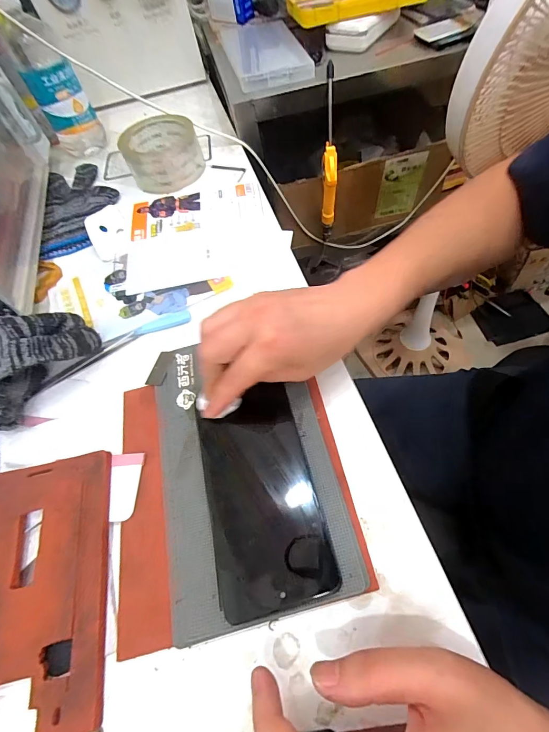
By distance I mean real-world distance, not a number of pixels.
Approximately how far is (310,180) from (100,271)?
0.375m

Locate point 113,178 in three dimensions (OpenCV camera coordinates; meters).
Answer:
(-0.226, -0.267, 0.519)

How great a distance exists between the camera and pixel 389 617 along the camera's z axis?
0.218 metres

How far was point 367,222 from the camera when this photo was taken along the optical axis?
700 mm

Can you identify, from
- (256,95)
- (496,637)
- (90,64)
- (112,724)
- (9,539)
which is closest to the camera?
(112,724)

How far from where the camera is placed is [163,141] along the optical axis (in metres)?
0.511

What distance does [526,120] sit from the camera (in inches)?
16.03

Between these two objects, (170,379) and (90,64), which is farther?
(90,64)

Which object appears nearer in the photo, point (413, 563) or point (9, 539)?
point (413, 563)

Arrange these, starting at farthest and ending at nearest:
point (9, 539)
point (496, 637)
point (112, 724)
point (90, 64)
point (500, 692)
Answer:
1. point (90, 64)
2. point (496, 637)
3. point (9, 539)
4. point (112, 724)
5. point (500, 692)

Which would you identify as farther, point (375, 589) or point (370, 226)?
point (370, 226)

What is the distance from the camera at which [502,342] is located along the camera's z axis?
1111mm

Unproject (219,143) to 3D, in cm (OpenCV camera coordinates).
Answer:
(-7.9, -32.9, 52.8)

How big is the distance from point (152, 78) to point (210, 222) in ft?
1.321

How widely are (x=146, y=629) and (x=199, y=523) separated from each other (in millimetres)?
68

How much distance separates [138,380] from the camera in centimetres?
33.3

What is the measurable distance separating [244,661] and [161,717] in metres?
0.055

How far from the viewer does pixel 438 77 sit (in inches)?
20.26

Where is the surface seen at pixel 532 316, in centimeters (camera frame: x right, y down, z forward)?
(84.3, -16.3, 109.8)

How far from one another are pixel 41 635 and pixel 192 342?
0.236m

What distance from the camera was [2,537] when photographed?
0.273 meters

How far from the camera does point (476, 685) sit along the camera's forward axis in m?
0.159

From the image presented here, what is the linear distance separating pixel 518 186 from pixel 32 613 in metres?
0.494
